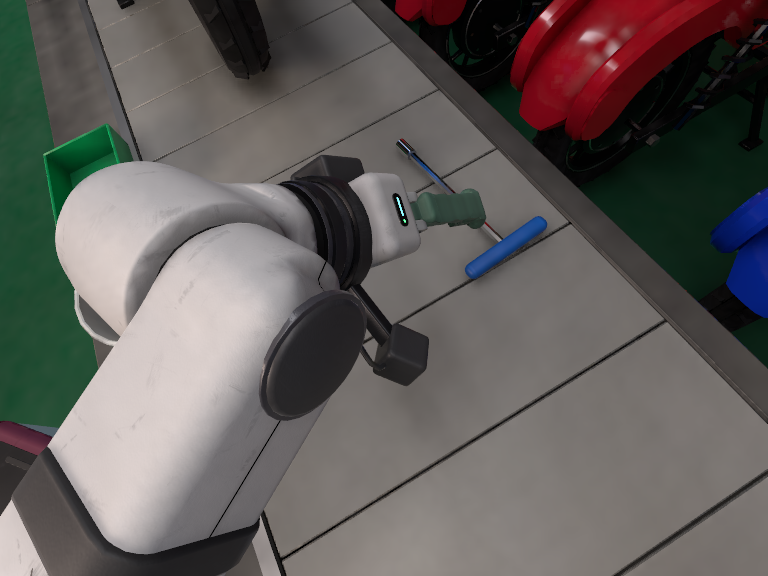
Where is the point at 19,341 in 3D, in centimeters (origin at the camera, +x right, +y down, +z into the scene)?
(-99.7, 14.6, 108.9)

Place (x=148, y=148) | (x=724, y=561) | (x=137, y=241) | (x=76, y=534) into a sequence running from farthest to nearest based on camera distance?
(x=148, y=148)
(x=724, y=561)
(x=137, y=241)
(x=76, y=534)

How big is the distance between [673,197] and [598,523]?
0.922 meters

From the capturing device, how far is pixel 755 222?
50.8 centimetres

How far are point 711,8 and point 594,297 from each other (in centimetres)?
49.5

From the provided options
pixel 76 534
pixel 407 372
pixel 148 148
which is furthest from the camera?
pixel 148 148

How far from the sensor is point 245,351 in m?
0.102

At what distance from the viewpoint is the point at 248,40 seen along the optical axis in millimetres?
530

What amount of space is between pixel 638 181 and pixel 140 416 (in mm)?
1200

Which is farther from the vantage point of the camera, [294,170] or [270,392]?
[294,170]

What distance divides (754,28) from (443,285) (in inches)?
29.29

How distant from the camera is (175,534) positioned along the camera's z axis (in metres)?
0.104

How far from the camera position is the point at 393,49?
68.3 cm

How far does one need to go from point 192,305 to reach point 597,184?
44.74 inches

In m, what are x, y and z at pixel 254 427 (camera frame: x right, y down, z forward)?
(-0.036, 0.039, 0.112)

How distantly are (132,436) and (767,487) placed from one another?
0.501 meters

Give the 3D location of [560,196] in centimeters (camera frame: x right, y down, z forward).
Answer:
(22.9, -11.9, 51.6)

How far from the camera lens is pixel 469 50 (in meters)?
1.069

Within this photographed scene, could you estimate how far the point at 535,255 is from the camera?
0.484 m

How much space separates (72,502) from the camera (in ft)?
0.335

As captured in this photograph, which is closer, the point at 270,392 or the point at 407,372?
the point at 270,392

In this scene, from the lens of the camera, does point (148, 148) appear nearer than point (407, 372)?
No

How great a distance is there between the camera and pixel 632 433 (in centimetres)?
39.0
